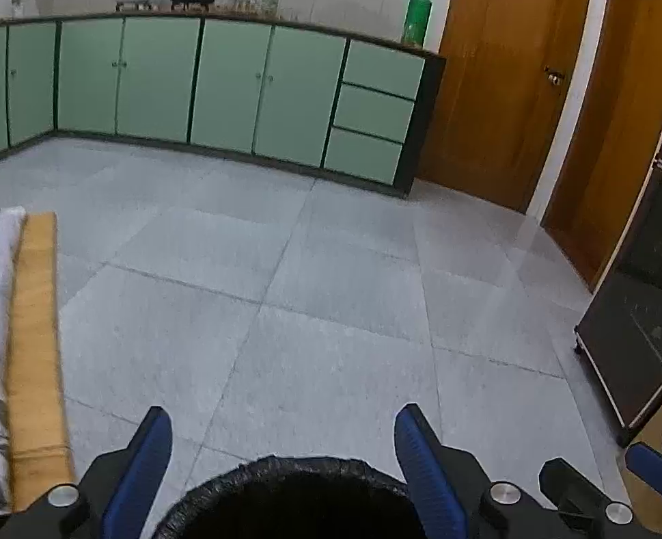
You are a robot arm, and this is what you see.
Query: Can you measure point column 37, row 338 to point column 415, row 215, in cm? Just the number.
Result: 190.7
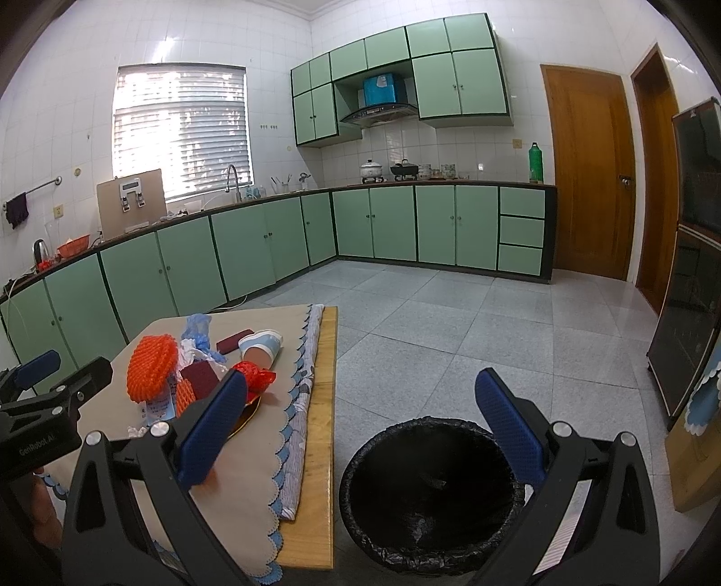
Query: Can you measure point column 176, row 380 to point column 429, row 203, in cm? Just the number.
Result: 220.2
